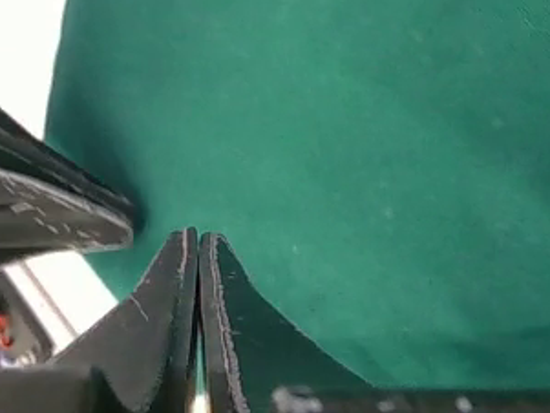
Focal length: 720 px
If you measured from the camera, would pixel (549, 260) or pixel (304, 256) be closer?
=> Pixel (549, 260)
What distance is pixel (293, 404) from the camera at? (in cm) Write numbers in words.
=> Three centimetres
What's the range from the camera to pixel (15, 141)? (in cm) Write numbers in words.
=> Twenty-two centimetres
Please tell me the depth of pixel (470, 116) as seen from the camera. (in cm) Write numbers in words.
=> Seventeen centimetres
